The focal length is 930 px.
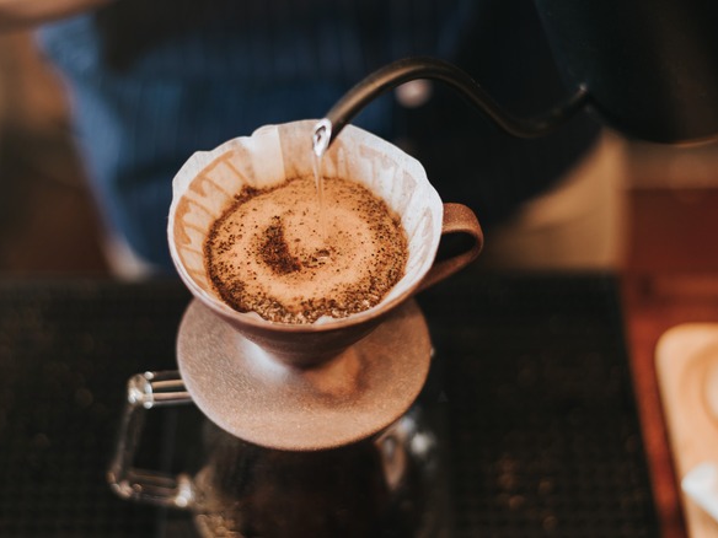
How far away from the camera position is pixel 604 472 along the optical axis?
862 mm

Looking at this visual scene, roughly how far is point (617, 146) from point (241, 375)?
1467 mm

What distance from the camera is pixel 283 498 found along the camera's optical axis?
2.26 ft

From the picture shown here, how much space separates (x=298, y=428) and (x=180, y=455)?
0.83 ft

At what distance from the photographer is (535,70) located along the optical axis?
3.61 ft

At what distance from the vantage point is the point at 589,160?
1.33m

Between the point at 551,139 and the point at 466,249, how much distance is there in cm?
70

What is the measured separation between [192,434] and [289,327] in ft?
1.05

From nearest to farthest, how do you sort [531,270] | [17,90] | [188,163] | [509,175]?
[188,163] < [531,270] < [509,175] < [17,90]

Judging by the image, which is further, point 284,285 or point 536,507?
point 536,507

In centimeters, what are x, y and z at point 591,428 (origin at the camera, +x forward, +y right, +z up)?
(90, 22, -15)

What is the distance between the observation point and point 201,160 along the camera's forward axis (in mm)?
552

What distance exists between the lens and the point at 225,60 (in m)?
1.19

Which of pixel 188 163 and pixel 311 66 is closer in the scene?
pixel 188 163

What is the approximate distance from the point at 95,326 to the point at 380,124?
1.37 ft

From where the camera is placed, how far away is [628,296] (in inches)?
42.8

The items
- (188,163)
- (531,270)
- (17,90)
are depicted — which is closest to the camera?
(188,163)

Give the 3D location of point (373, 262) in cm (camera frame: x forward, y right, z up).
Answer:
(56, 1, 0)

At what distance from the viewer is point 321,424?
59 cm

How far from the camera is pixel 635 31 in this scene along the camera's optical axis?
541 millimetres

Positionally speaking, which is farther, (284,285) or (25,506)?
(25,506)

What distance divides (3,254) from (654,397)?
1.51 m

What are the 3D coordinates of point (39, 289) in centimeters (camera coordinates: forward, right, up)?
(100, -35, -2)
